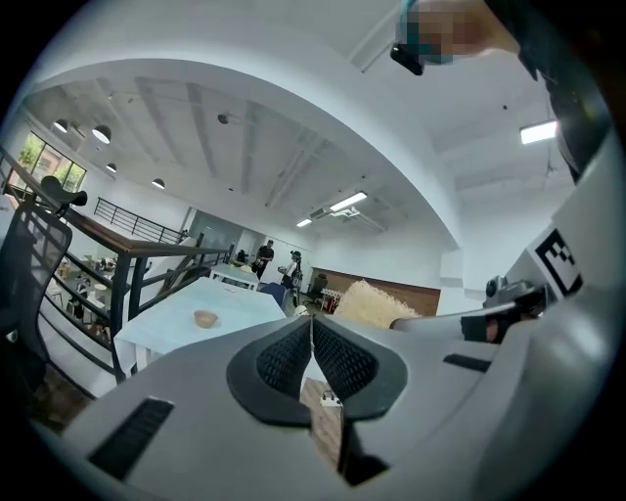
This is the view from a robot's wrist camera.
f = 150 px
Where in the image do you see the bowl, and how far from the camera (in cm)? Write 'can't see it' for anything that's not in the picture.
(x=205, y=318), 54 cm

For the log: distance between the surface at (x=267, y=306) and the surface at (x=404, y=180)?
Estimated: 163 cm.

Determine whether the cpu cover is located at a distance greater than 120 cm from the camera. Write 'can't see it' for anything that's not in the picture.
can't see it

